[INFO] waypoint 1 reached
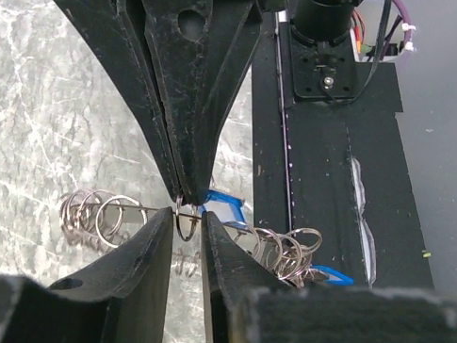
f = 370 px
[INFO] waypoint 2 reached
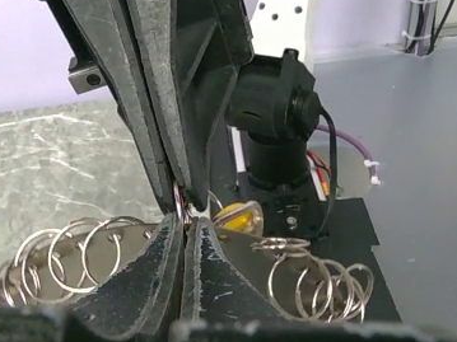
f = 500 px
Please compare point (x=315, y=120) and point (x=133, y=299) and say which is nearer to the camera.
Point (x=133, y=299)

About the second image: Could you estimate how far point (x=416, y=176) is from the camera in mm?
Approx. 541 mm

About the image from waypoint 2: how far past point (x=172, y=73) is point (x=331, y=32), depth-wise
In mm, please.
Approx. 624 mm

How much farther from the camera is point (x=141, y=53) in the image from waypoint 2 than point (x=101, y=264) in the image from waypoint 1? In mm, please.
63 mm

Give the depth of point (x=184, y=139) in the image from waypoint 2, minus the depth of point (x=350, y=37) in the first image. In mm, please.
-291 mm

